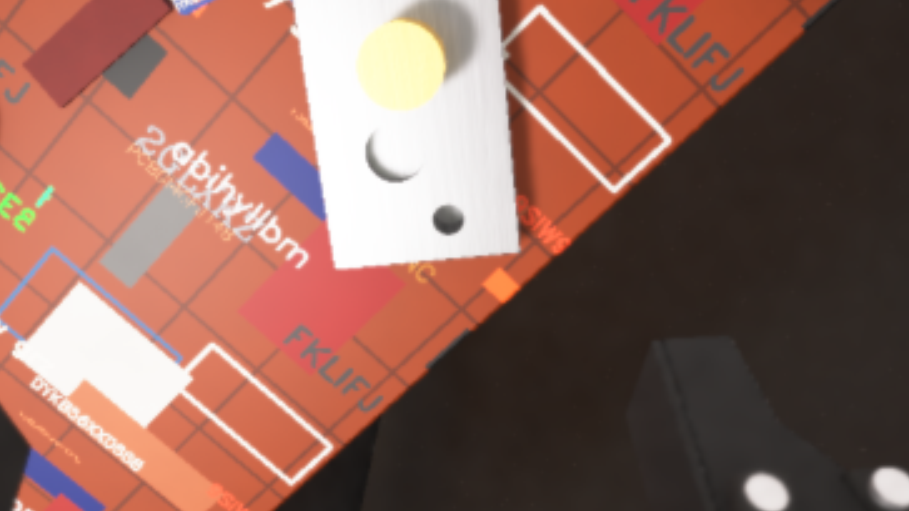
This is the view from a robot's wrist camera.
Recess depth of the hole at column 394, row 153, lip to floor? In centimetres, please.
1 cm.
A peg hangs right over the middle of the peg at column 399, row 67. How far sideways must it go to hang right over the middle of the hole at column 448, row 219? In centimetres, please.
8 cm.
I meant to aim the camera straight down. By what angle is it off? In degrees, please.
19°.
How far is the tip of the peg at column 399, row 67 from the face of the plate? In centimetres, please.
3 cm.
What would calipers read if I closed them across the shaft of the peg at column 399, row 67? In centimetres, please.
4 cm.
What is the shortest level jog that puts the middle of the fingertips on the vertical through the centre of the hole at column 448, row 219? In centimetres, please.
5 cm.
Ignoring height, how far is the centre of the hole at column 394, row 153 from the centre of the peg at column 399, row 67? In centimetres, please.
4 cm.
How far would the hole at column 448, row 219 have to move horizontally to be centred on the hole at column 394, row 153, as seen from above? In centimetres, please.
4 cm.
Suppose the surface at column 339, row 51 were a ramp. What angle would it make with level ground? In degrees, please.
0°.
